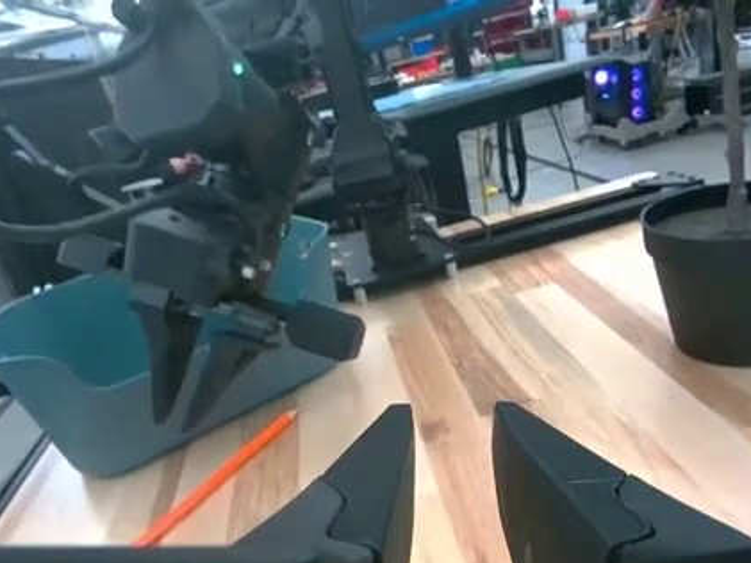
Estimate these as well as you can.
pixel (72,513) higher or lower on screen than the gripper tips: lower
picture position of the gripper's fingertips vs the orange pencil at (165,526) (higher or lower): higher
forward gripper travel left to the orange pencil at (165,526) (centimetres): 20.9
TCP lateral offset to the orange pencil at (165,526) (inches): 6.4 to the left
